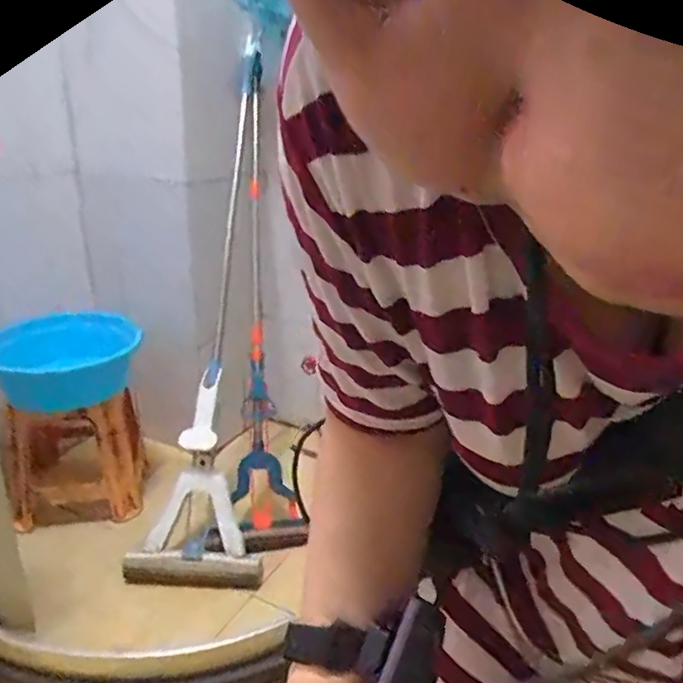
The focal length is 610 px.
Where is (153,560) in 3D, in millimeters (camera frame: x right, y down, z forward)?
(-381, 445, 1232)

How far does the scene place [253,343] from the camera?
1.414m

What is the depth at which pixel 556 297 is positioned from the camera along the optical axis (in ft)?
0.916

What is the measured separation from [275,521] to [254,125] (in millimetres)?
940

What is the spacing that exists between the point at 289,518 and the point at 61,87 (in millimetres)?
1320

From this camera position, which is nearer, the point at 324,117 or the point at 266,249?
the point at 324,117

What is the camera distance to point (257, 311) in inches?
56.44

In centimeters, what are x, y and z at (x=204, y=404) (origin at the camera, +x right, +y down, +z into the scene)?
(-28.9, 13.3, 127.8)

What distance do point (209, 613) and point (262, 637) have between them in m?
0.348

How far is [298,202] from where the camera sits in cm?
31.1

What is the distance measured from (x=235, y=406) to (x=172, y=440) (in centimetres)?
40.9

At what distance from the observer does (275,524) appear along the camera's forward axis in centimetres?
137.4

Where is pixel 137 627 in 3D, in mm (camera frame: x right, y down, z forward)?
(-417, 584, 1240)

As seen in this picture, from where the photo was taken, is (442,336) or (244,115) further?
(244,115)

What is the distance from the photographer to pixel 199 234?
1.339 metres

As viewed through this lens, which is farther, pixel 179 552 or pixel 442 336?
pixel 179 552

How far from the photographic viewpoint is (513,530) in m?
0.423

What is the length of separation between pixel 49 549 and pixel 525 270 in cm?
137.8

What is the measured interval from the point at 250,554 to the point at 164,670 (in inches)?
11.68

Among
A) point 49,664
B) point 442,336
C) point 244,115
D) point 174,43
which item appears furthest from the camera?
point 244,115

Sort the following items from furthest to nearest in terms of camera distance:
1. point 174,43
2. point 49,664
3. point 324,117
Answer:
1. point 174,43
2. point 49,664
3. point 324,117

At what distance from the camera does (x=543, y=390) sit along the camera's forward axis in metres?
0.305

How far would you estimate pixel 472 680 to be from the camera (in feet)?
1.685
